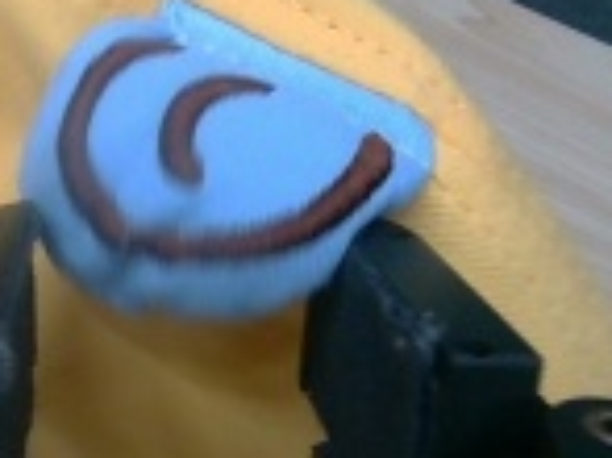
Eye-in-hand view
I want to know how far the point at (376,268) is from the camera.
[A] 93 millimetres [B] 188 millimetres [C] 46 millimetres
[A] 93 millimetres
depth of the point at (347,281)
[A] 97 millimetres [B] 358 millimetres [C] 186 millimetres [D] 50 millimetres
[A] 97 millimetres
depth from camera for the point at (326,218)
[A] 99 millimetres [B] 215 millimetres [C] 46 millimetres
[A] 99 millimetres
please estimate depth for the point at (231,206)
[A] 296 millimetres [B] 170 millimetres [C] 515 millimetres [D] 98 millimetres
[D] 98 millimetres
